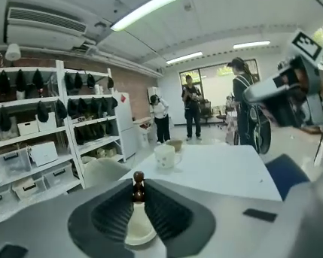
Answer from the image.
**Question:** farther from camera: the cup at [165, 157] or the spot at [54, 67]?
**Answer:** the spot at [54, 67]

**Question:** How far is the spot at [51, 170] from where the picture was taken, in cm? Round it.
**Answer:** roughly 113cm

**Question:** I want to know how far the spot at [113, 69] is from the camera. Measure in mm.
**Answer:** roughly 3188mm

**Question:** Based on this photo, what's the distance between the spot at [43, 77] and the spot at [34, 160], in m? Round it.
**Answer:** roughly 1.34m

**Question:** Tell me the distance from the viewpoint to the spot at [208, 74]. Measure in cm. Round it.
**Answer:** roughly 489cm

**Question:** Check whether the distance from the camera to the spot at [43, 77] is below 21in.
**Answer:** no

